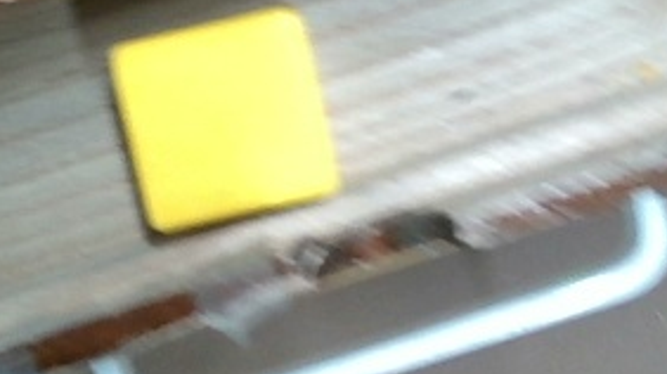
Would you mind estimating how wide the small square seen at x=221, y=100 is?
2.0 inches
